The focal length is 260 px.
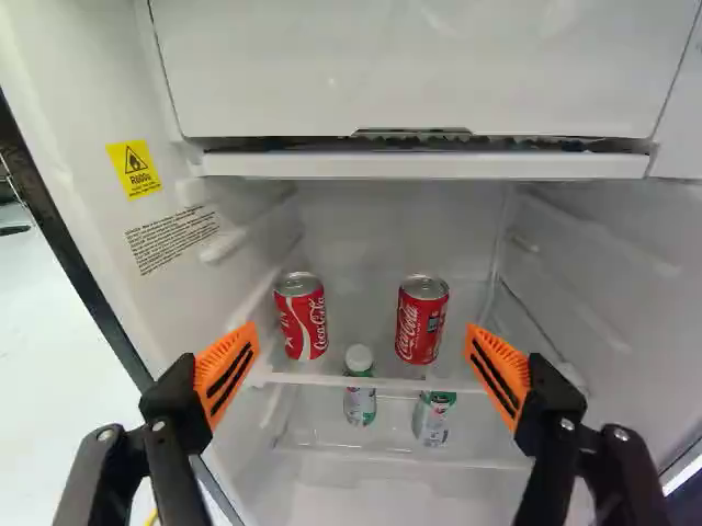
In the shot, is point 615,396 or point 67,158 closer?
point 67,158

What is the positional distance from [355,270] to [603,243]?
1.266 feet

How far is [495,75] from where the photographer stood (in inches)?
6.35

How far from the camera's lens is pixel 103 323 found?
0.576 ft

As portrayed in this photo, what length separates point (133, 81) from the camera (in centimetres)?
15.6

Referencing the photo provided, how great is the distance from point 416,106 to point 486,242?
1.257 ft

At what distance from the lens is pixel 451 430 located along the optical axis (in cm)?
39.8

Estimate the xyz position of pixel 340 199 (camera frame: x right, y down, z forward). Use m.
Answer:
(-0.042, -0.139, 0.482)

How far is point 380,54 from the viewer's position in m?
0.158

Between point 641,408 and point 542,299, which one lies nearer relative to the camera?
point 641,408

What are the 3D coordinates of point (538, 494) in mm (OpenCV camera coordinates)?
(56, 70, 81)

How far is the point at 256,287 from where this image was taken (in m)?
0.325

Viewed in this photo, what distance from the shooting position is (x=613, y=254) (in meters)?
0.265

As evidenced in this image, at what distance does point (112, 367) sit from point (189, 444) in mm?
1013

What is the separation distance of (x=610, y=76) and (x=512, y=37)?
69 millimetres

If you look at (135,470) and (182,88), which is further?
(182,88)

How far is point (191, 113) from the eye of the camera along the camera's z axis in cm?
17.9

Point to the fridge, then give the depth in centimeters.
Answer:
(384,71), 16.3 centimeters
